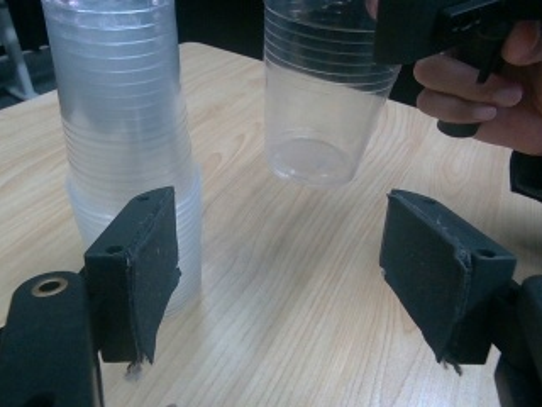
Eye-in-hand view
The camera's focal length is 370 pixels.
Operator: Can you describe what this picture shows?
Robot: A black two-jawed gripper is open over a light wood-grain table with a tall stack of clear plastic cups on the left, while a hand is visible at the upper right near more clear cups.
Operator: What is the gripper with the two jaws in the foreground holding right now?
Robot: Nothing; its jaws are open
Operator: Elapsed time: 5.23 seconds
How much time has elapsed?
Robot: 5.23 seconds
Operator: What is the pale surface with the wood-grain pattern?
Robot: A table
Operator: Say the depth of the single cup at (320, 102).
Robot: 15 centimeters.
